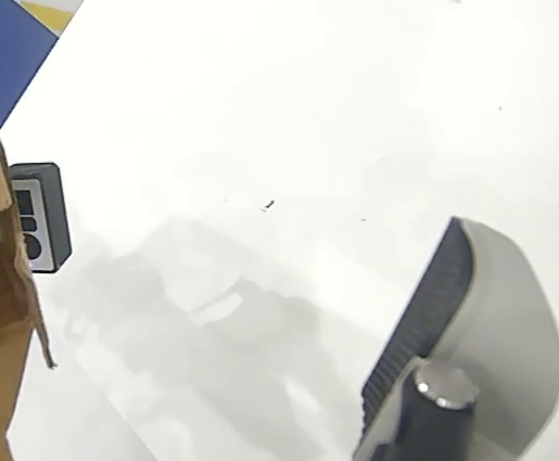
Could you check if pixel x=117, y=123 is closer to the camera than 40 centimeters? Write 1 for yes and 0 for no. 0
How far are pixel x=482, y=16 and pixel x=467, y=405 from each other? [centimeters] About 40.7 centimeters apart.
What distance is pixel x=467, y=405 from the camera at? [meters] About 0.081 meters from the camera.
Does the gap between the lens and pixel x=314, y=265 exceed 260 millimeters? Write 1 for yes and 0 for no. 1
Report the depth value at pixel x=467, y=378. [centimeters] About 8.5 centimeters.
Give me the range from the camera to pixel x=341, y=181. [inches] Its depth is about 16.4 inches.
